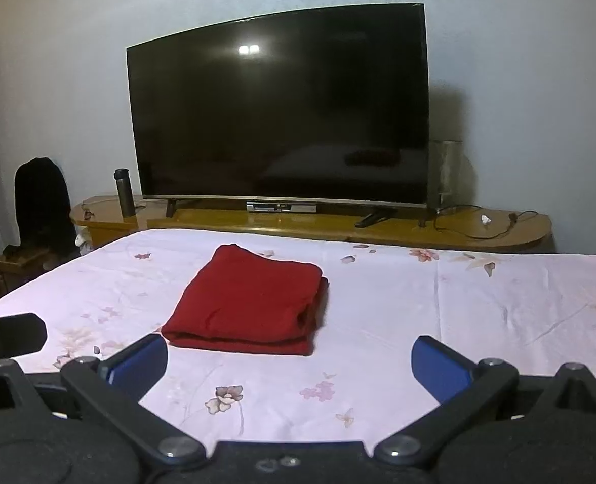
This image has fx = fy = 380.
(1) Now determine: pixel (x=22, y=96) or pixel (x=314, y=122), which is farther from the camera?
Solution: pixel (x=22, y=96)
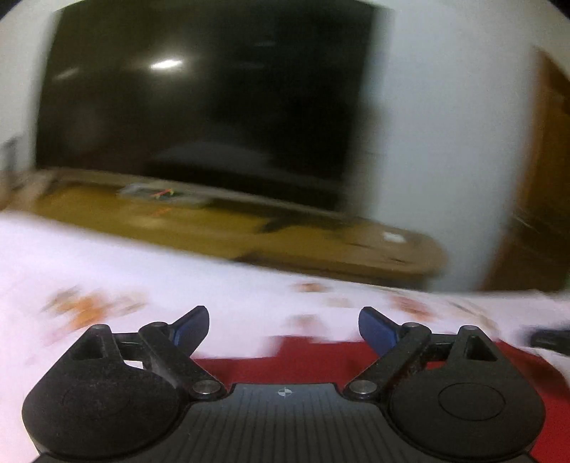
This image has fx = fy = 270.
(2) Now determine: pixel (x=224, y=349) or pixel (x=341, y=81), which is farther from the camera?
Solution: pixel (x=341, y=81)
